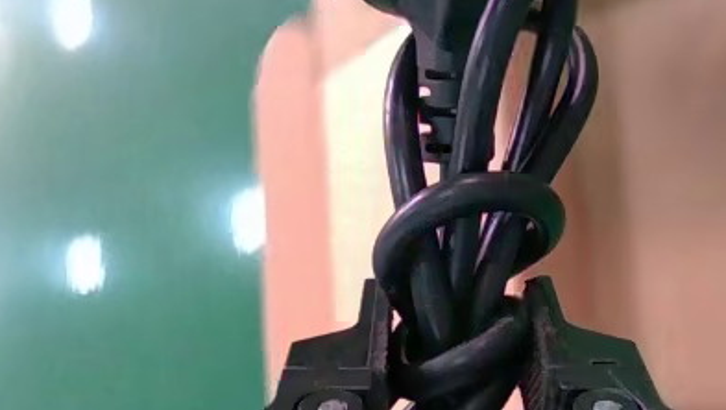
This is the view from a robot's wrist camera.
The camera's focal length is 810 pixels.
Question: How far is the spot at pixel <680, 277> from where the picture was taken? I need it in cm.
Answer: 34.1

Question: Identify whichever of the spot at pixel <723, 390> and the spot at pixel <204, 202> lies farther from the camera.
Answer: spot at pixel <204, 202>

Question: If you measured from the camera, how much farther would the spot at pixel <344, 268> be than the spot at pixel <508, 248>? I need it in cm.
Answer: 33.3

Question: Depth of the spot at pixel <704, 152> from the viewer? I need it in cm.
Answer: 34.1

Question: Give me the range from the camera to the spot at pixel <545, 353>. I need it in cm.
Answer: 13.4

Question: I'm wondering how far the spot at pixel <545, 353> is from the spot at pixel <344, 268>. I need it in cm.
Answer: 35.0

